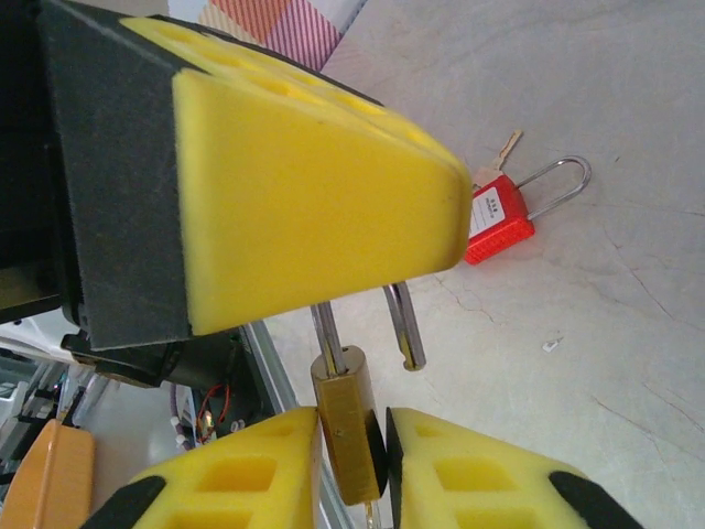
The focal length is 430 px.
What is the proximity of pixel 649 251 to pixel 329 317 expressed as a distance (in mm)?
197

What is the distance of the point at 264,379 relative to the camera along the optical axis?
398mm

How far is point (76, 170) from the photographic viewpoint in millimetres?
68

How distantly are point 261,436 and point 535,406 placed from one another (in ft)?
0.604

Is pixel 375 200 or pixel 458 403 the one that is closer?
pixel 375 200

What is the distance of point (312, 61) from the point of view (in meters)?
0.649

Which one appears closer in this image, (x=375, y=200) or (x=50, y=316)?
(x=375, y=200)

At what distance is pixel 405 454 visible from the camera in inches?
2.72

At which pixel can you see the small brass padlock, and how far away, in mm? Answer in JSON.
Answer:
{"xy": [348, 386], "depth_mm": 81}

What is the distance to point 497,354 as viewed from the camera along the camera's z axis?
0.244 m

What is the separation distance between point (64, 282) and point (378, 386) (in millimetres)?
236

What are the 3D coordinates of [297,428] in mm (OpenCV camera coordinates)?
(-9, 30, 79)

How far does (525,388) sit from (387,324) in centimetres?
11.4

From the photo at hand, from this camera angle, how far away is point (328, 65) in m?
0.601

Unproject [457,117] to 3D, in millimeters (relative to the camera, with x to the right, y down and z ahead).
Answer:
(90, -122, 353)

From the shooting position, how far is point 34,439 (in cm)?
112.5

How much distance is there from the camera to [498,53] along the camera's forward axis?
1.141 feet
